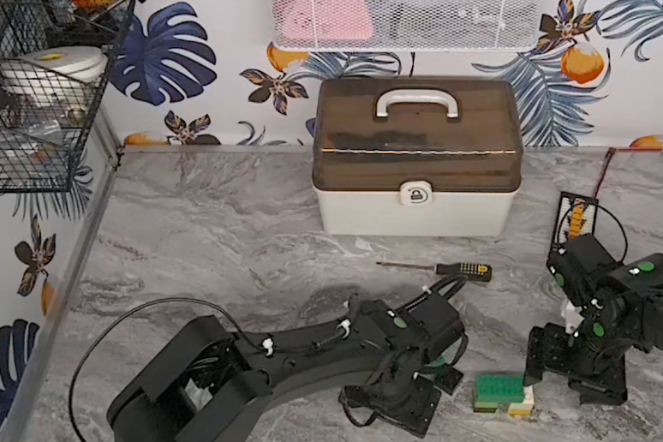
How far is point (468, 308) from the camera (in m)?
1.015
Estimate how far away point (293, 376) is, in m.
0.535
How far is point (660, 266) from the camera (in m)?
0.630
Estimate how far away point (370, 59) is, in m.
1.124
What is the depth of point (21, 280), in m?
0.991
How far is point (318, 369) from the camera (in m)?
0.563
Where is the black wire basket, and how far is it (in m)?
(13, 99), 0.959 m
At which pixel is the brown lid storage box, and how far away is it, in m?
(391, 157), 0.945 m
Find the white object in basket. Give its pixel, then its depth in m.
(68, 68), 0.817 m
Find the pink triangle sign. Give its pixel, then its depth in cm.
(332, 0), 94.6 cm
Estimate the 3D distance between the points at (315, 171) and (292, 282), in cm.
19.0
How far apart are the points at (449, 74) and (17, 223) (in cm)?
74.4
